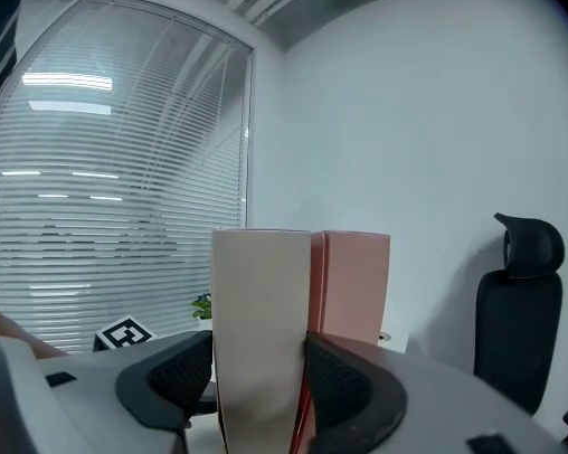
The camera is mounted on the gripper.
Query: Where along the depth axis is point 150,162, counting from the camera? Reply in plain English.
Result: The camera is 47.6 centimeters from point 150,162.
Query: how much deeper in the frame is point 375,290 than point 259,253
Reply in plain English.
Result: It's 4.3 centimeters deeper.
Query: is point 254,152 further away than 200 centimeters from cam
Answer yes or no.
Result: No
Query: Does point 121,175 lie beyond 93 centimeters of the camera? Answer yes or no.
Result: No
